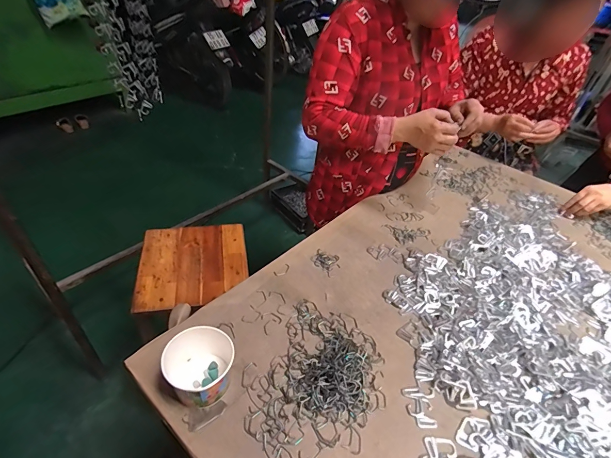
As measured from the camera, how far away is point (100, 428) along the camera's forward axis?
47.09 inches

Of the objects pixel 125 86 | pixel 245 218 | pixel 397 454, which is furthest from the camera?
pixel 245 218

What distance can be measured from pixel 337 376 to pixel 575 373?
1.288ft

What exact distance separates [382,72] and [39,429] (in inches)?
62.39

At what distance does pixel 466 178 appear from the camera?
1085 millimetres

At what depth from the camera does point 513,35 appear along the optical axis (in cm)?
117.1

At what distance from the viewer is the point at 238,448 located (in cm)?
45.0

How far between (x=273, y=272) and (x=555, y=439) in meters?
0.52

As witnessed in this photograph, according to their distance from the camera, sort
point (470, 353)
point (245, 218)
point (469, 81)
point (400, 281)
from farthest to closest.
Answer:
1. point (245, 218)
2. point (469, 81)
3. point (400, 281)
4. point (470, 353)

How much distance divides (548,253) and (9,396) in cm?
181.8

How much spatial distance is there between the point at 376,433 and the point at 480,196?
2.505 feet

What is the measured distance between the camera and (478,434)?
487mm

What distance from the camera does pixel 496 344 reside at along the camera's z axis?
1.939 ft

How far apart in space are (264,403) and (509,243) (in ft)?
2.15

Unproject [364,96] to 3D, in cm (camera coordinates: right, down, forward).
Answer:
(14.0, -31.3, 80.4)

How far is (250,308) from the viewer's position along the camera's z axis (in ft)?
2.04

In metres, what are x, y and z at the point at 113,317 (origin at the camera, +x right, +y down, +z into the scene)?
(-0.857, 0.397, 1.518)

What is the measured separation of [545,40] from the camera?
1.15 meters

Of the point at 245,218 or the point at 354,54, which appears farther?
the point at 245,218

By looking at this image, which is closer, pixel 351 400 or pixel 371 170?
pixel 351 400

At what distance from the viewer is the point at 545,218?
0.94 meters

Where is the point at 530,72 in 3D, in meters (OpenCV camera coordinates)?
(0.804, -0.561, 1.218)

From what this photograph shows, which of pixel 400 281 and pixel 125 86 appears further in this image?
pixel 125 86
